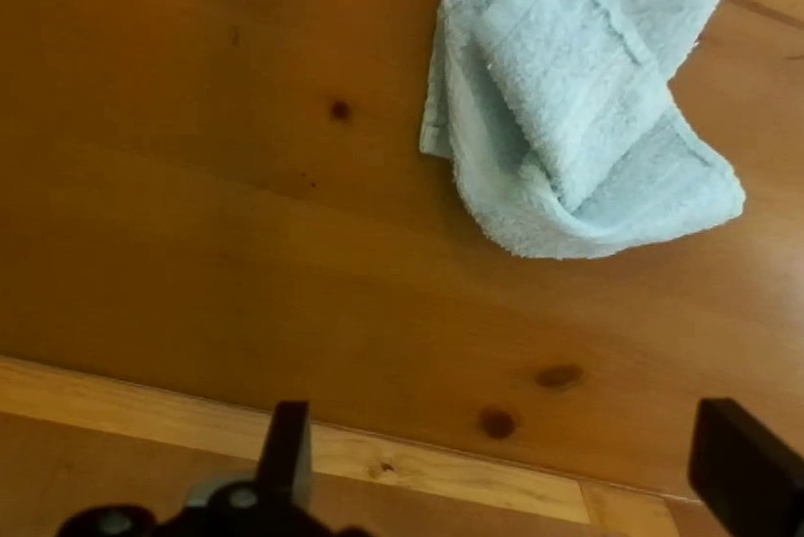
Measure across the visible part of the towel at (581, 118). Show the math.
Real size ≈ 12.6 cm
Edge pixels: (423, 118), (683, 118)
Size in pixels = 683 − 423 = 260 px
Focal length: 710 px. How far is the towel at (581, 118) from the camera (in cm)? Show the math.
Depth = focal length × real size ÷ size in pixels = 710 × 12.6 ÷ 260 = 34.4 cm
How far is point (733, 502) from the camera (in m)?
0.14
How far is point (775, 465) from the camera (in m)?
0.13
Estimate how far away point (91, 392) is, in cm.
43.4
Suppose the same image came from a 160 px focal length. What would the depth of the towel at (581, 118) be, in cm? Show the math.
Depth = focal length × real size ÷ size in pixels = 160 × 12.6 ÷ 260 = 7.8 cm
